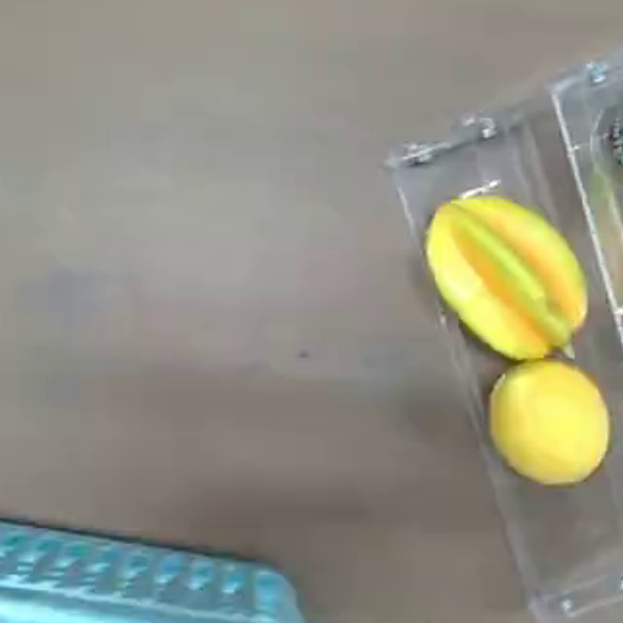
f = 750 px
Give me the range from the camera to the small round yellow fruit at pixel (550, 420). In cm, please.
41.6 cm
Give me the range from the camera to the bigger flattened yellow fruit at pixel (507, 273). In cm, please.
40.2 cm
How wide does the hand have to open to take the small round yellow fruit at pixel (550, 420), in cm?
6.8 cm
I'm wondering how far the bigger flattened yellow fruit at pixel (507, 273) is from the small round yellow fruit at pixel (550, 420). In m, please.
0.085 m
